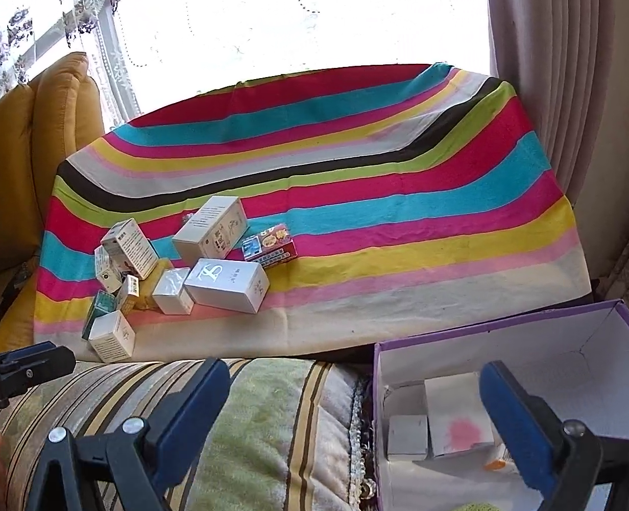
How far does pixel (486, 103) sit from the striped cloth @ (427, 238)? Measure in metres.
0.264 m
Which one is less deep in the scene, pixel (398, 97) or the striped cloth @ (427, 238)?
the striped cloth @ (427, 238)
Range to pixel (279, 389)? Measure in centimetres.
21.4 cm
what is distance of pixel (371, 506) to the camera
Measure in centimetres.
16.4 cm
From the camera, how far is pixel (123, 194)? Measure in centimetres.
57.9 cm
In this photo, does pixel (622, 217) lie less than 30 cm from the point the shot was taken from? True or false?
false
